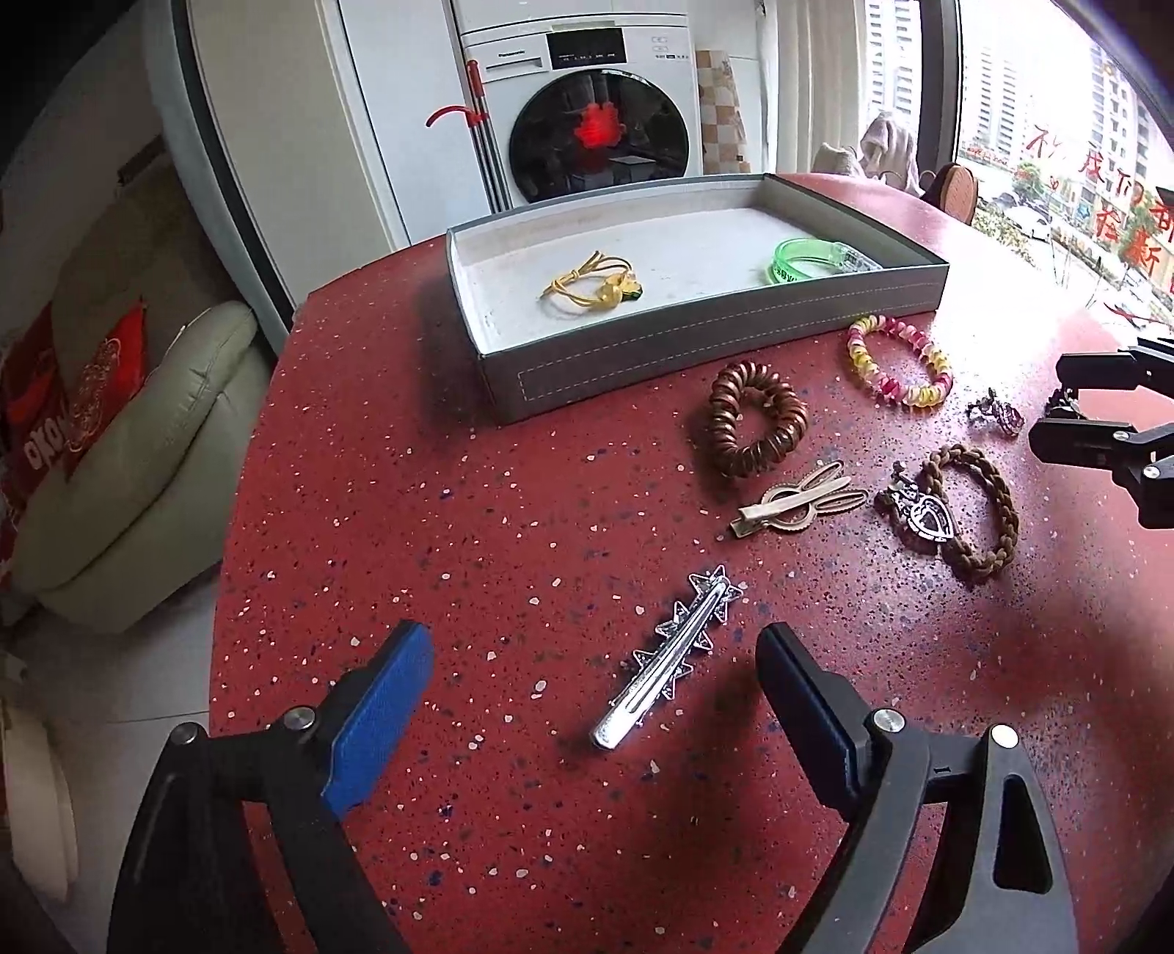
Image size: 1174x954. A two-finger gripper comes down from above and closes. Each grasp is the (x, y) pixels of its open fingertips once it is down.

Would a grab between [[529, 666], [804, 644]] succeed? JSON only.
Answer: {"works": false, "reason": "slips"}

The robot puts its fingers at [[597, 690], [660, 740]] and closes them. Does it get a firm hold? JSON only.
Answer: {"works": true}

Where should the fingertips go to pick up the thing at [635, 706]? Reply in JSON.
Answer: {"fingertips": [[594, 782], [726, 550]]}

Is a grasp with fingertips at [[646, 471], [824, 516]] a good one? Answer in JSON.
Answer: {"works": false, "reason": "slips"}

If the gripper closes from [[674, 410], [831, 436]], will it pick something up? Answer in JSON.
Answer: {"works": true}

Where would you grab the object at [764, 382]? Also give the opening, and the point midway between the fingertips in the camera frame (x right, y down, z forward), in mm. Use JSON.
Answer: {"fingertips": [[679, 416], [827, 440]], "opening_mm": 60, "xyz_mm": [62, -29, 165]}

